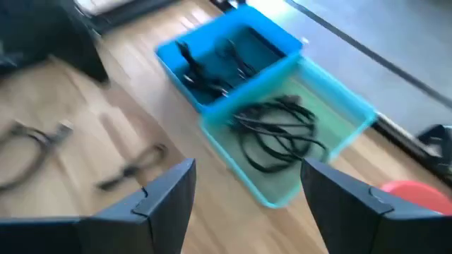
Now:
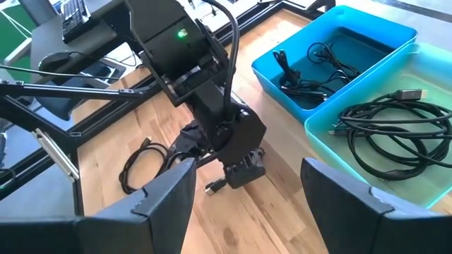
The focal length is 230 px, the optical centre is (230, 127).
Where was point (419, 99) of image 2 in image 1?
[298, 103]
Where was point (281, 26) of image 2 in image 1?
[194, 12]
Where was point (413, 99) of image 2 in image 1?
[293, 103]
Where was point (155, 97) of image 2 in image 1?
[36, 72]
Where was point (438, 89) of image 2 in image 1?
[312, 96]
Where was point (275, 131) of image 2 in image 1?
[175, 122]
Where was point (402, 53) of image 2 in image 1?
[290, 62]
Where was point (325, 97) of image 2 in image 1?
[225, 93]
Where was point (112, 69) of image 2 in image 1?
out of view
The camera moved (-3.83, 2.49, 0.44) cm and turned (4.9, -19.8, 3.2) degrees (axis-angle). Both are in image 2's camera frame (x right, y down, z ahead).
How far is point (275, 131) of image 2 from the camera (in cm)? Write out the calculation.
Same point in image 1: (175, 122)
Lens distortion: small
Without the rotation = (175, 122) rotated by (-4.9, 19.8, -3.2) degrees = (256, 143)
Shift in x = 256 - 275 = -19 px
Pixels from centre = 256 - 230 = 26 px
Depth = (focal length * move right - pixels from centre * move ahead) / shift = (230 * (-3.83) - 26 * 0.44) / (-19) = (-880.9 - 11.44) / (-19) = -892.34 / (-19) = 47.0 cm
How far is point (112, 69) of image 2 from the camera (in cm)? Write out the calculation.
Same point in image 1: out of view, so can't triangulate
Estimated depth: about 151.0 cm
